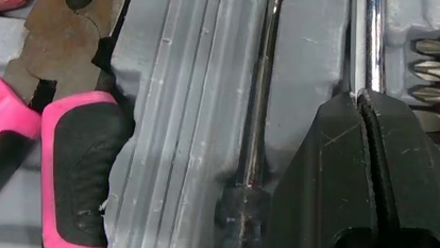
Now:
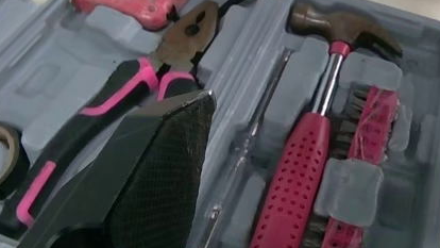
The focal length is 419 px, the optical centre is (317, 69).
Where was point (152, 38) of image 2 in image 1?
[7, 30]
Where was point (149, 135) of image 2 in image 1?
on the gripper
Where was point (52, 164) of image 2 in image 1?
out of view
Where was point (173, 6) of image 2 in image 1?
out of view
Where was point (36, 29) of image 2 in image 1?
out of view
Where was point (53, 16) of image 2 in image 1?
out of view
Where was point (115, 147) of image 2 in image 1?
on the gripper
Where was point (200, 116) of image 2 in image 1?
on the gripper
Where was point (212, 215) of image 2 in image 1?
out of view
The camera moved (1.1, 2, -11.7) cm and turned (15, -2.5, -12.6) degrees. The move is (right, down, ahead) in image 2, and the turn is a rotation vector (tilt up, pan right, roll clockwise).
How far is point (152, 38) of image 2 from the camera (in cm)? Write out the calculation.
Match in image 1: (7, 30)
Lens distortion: small
Without the rotation = (7, 30) rotated by (-15, 2.5, 12.6) degrees = (41, 76)
Shift in x = 41 - 152 = -111 px
Pixels from centre = 41 - 317 = -276 px
Depth = (focal length * move right - pixels from centre * move ahead) / shift = (419 * 1.1 - (-276) * (-11.7)) / (-111) = (460.9 - 3229.2) / (-111) = -2768.3 / (-111) = 24.9 cm
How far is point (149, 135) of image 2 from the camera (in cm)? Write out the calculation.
Match in image 1: it moves with the camera, so can't triangulate
Depth by eye: about 6.8 cm
